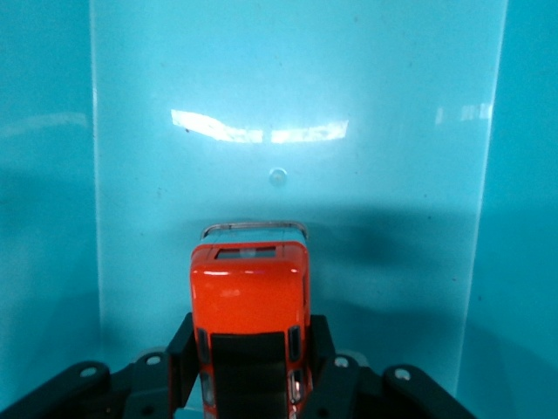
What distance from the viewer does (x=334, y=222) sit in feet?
0.610

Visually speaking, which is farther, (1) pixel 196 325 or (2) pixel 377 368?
(2) pixel 377 368

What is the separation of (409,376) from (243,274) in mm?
64

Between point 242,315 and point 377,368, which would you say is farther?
point 377,368

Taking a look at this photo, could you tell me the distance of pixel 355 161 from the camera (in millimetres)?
182

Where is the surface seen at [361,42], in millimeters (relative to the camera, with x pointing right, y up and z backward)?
(42, 87, -174)

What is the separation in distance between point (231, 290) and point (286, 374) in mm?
42

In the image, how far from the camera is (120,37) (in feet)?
0.605

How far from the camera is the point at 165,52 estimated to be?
0.603ft

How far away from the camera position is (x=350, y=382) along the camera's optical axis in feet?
0.343

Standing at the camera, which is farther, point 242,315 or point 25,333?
point 25,333

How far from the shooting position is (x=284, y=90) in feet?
0.593

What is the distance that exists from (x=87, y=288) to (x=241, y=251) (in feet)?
0.394

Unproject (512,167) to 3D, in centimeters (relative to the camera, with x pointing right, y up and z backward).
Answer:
(10.8, 2.0, -15.6)

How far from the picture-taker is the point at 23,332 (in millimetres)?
158

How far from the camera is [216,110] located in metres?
0.186

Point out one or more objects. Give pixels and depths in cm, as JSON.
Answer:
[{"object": "bus", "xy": [250, 327], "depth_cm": 12.8}]

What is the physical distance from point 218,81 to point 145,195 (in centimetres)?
7.7
